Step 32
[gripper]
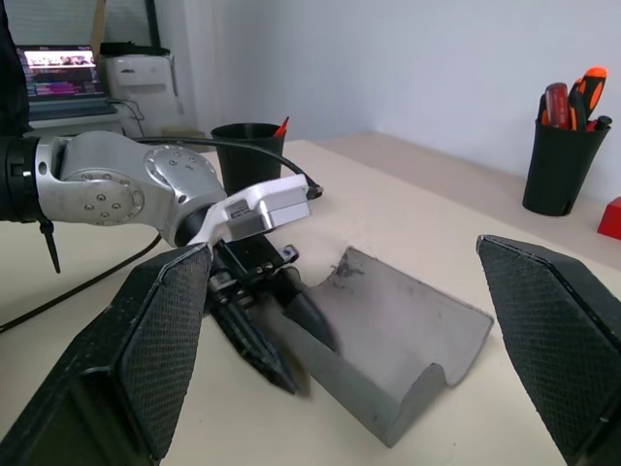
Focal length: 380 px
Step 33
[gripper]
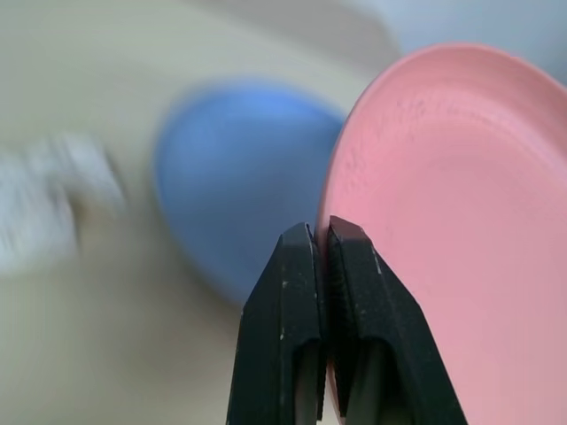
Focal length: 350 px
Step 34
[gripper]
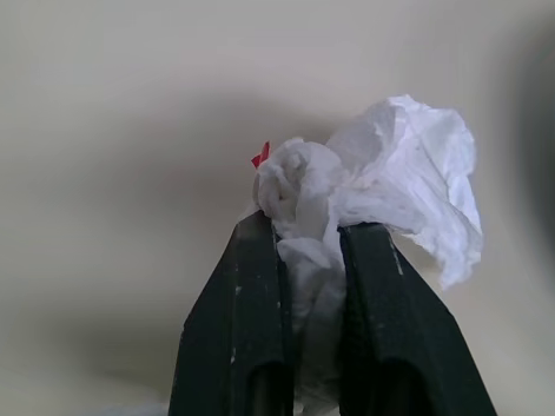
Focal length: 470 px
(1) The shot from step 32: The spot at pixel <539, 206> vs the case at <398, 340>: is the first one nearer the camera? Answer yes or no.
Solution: no
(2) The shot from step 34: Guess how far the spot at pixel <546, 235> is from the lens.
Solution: 4.9 inches
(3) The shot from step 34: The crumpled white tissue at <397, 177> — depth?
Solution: 3.6 inches
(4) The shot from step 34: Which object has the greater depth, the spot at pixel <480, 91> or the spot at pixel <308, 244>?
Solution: the spot at pixel <480, 91>
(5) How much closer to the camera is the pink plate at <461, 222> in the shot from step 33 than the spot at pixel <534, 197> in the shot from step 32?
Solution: 13.9 inches
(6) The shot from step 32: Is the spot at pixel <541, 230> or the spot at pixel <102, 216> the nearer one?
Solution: the spot at pixel <102, 216>
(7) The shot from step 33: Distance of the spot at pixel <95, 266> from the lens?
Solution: 7.0 inches
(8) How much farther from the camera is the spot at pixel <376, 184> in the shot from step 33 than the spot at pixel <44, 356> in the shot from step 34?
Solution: 1.3 inches
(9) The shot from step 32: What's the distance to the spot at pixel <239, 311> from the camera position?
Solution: 10.3 inches
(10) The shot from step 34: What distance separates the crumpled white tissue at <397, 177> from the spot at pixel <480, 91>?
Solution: 3.4 inches
